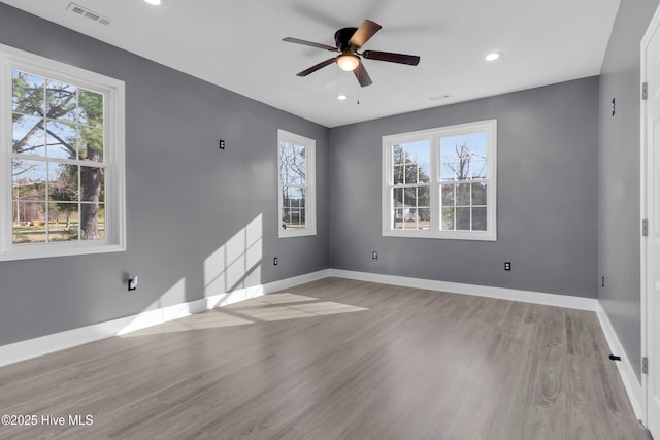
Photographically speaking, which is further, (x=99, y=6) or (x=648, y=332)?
(x=99, y=6)

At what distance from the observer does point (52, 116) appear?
2980 millimetres

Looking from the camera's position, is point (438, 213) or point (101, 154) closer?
point (101, 154)

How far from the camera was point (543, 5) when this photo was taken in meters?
2.67

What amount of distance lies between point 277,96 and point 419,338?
12.1 ft

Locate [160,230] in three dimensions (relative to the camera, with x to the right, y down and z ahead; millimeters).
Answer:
(-1915, 116, 3680)

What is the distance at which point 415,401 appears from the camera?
2.08 metres

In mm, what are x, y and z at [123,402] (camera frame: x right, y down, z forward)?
(-1327, 1171, 2092)

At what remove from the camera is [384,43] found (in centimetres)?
324

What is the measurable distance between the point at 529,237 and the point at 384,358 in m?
3.00

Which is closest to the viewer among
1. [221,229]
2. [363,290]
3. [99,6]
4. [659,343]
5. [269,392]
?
[659,343]

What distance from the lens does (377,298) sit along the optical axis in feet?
15.4

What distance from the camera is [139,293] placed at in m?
3.49

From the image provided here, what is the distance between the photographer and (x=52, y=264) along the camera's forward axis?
2871 millimetres

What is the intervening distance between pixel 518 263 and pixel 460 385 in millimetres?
2891

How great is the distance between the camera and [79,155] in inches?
124

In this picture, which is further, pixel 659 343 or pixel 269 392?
pixel 269 392

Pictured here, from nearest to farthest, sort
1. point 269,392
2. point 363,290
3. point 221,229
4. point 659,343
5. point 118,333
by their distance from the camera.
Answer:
point 659,343, point 269,392, point 118,333, point 221,229, point 363,290

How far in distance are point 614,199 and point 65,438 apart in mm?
4320

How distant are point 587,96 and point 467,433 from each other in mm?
4315

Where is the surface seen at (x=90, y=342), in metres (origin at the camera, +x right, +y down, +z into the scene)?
(-2.26, 1.15, 3.07)

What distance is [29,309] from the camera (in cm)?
274

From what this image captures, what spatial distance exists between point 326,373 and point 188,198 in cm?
268
